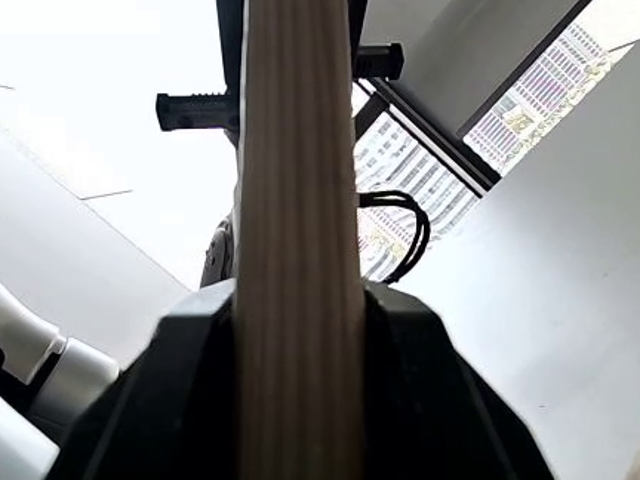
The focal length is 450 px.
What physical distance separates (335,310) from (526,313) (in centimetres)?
26.8

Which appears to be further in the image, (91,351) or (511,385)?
(91,351)

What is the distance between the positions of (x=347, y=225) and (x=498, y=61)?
1.565 metres

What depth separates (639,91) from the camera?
0.426 m

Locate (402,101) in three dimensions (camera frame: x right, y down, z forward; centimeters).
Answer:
(25.5, -43.1, 144.0)

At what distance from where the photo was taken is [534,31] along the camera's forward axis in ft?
4.712

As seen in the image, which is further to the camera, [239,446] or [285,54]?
[285,54]

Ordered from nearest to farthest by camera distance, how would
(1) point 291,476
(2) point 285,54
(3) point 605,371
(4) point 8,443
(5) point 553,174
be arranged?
(1) point 291,476
(2) point 285,54
(4) point 8,443
(3) point 605,371
(5) point 553,174

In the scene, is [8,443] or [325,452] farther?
[8,443]

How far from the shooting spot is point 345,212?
8.5 cm

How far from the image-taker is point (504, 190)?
1.700 feet

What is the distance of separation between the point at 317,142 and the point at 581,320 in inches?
9.26

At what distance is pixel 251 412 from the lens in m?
0.074

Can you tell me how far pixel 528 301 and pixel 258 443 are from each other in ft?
0.942

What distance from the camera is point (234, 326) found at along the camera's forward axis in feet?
0.260

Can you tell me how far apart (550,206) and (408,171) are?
1213 mm

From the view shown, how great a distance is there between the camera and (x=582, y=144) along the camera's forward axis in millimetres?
436

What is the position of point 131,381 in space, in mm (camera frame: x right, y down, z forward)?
(-28, 21, 65)

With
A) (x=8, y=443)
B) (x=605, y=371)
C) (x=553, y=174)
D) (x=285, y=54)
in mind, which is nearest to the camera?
(x=285, y=54)

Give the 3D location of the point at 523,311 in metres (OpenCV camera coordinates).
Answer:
(0.139, 0.049, 0.312)

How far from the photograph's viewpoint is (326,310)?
0.259 ft

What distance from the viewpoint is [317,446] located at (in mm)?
74

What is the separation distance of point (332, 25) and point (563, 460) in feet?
0.681
